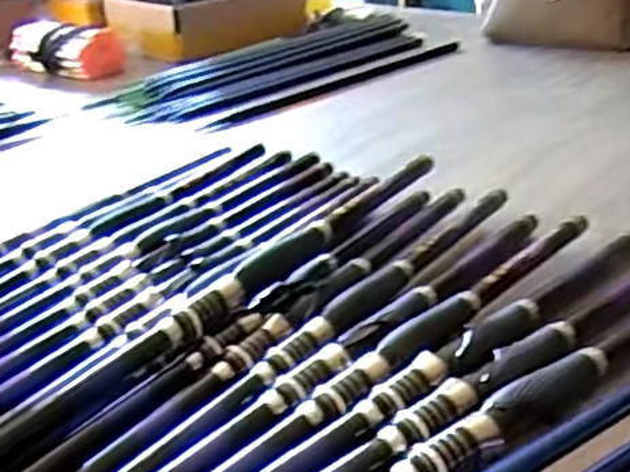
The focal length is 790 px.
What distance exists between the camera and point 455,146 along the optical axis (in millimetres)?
1012

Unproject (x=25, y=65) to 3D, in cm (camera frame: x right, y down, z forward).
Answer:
(-57.3, -33.6, 153.4)

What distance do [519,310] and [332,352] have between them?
153 millimetres

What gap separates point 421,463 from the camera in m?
0.467

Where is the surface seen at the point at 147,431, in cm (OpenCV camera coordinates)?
(-11.1, 13.0, 52.0)

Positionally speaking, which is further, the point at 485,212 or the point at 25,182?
the point at 25,182

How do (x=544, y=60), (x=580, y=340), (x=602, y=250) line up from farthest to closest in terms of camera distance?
(x=544, y=60), (x=602, y=250), (x=580, y=340)

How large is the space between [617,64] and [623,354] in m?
0.903

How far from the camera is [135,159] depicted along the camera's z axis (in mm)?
1089

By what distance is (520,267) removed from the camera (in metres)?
0.674

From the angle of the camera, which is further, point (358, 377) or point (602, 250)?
point (602, 250)

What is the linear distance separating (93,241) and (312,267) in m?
0.226

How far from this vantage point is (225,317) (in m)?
0.605

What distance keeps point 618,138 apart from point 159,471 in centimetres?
76.8

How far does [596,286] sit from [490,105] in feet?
1.787

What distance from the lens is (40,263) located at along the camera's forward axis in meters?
0.735

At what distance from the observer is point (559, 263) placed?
2.267 feet

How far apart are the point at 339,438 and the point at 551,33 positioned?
1.124 meters

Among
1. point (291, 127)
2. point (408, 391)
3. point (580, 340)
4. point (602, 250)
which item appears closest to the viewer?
point (408, 391)

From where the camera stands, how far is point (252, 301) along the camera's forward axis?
64.3 centimetres

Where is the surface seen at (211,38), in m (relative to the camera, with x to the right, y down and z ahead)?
(-0.206, -0.392, 1.553)

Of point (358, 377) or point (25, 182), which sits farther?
point (25, 182)

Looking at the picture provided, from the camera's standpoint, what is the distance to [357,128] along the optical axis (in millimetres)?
1095
